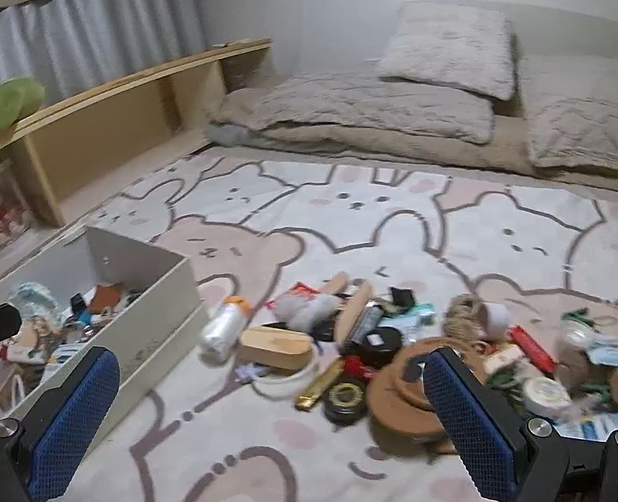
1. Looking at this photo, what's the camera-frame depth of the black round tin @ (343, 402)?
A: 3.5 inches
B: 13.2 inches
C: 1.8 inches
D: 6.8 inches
B
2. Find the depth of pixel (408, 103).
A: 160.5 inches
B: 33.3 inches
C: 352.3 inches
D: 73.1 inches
B
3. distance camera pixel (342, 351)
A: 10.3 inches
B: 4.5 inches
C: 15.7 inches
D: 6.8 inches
C
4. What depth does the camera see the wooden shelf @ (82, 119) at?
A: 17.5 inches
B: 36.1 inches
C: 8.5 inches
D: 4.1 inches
B
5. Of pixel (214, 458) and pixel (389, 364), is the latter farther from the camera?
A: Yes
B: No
A
